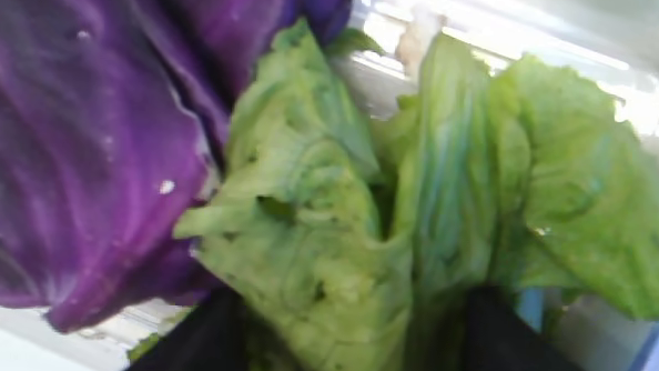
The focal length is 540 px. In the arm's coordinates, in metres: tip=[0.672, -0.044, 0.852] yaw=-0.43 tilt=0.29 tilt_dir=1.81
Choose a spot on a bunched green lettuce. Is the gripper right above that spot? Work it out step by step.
Bunched green lettuce: at (364, 254)
Going straight down, the gripper lands at: (355, 332)
Offset right in the image: about 0.006 m
Offset up in the image: about 0.024 m
Image right, in the arm's axes = (cos(yaw), sin(yaw)) = (cos(-0.43), sin(-0.43)) = (0.909, -0.417)
Image up, in the arm's axes = (-sin(yaw), cos(yaw)) = (0.417, 0.909)
Move = offset right * image right + offset up * image up = 0.006 * (0.909, -0.417) + 0.024 * (0.417, 0.909) = (0.015, 0.019) m
Goal = tip + move = (0.672, -0.044) + (0.015, 0.019) = (0.687, -0.025) m
Distance to move = sqrt(0.015^2 + 0.019^2) = 0.024 m
Lined up (within 0.02 m)? 0.024 >= 0.02, so no
